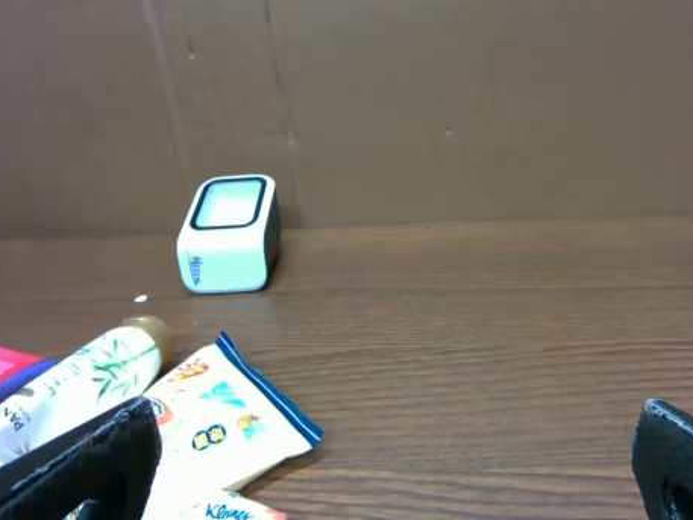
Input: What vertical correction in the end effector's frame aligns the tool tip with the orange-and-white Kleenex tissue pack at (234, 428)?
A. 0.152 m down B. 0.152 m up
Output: A.
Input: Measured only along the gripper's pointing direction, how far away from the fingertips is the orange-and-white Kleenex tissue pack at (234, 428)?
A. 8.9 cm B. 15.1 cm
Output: B.
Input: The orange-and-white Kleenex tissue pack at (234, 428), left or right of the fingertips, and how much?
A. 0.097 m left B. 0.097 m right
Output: A.
